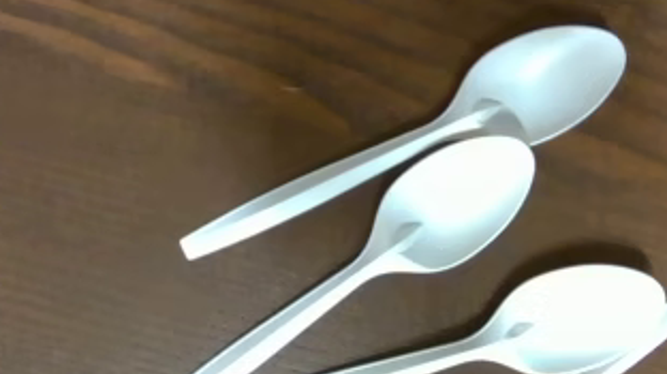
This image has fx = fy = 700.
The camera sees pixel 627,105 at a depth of 10.0 inches.
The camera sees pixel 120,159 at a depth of 10.0 inches.
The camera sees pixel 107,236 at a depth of 9.9 inches.
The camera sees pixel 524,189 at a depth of 9.4 inches.
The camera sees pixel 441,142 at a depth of 9.8 inches.
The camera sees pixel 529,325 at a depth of 9.3 inches.
